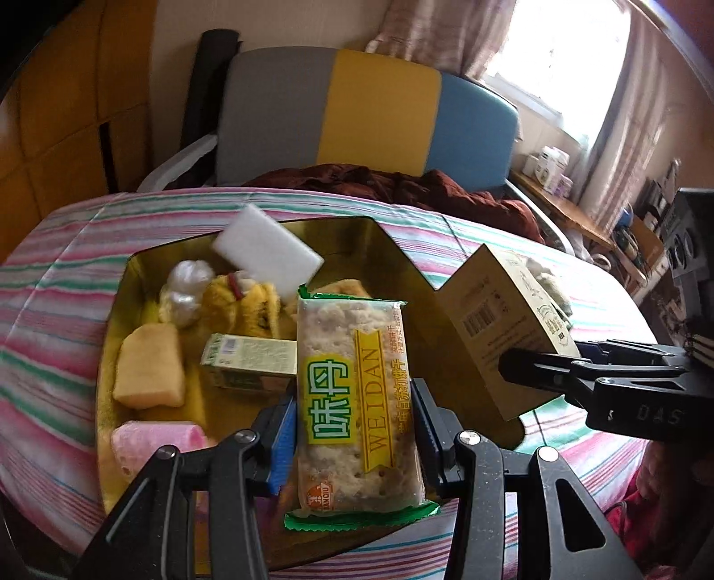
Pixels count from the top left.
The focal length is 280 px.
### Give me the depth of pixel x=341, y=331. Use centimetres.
about 11.5 centimeters

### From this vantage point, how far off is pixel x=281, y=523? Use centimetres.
about 13.7 centimeters

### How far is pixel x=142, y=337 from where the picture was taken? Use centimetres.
about 16.9 centimeters

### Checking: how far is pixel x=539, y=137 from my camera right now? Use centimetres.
about 101.4 centimeters

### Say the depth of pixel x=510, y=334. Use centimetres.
about 13.2 centimeters

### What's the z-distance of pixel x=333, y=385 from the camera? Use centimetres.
about 10.3 centimeters

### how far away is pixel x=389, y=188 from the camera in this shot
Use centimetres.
about 77.1 centimeters

